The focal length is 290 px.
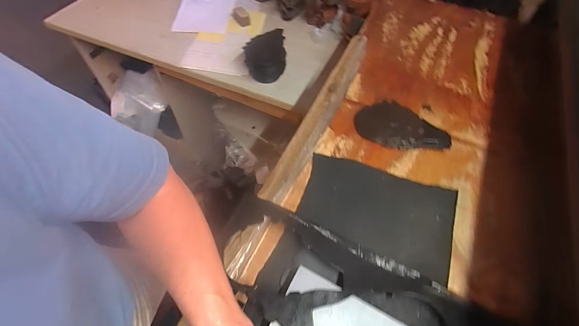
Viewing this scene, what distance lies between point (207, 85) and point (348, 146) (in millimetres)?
614

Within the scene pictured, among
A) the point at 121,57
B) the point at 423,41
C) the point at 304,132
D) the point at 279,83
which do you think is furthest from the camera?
the point at 121,57

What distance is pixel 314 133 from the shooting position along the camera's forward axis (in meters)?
0.51

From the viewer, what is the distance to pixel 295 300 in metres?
0.34

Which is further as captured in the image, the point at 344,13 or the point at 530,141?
the point at 344,13

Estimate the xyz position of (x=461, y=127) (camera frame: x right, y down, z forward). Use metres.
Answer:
(0.320, -0.066, 0.539)

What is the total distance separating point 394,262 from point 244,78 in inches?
26.93

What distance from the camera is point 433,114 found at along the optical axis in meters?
0.55

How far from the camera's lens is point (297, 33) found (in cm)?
104.5

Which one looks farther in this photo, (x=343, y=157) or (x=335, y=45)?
(x=335, y=45)

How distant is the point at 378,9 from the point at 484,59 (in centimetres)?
29.3

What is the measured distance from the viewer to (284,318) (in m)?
0.34

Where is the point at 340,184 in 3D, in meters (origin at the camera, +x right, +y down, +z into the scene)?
(0.082, 0.034, 0.471)

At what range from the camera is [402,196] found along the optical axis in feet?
1.49

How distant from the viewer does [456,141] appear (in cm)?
51.9

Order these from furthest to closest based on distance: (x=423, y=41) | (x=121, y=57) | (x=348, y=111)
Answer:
(x=121, y=57) > (x=423, y=41) > (x=348, y=111)

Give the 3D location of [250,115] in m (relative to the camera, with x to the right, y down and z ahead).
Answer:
(-0.186, -0.224, 1.370)

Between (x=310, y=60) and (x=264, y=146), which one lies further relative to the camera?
(x=264, y=146)

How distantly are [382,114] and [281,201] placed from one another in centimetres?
25.5

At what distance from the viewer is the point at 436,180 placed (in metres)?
0.47

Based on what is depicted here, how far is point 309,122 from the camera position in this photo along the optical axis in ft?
1.70

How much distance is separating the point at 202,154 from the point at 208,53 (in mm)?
680

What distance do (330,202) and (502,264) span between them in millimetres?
251
